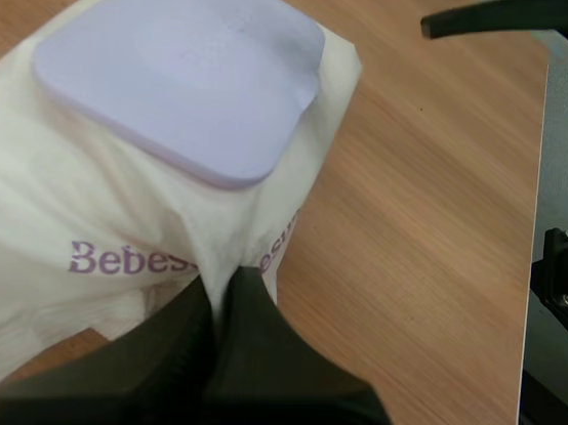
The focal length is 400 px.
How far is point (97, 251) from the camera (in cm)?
11.5
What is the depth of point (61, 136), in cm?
11.0
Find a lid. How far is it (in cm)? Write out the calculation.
Location: (181, 67)
Opposite edges: (93, 7), (296, 122)
Apparent size = √((296 - 93)² + (122 - 7)²) = 233 px
Real size ≈ 7.5 cm
Distance = focal length · real size / apparent size = 400 · 7.5 / 233 = 12.9 cm
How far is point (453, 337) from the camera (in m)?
0.21
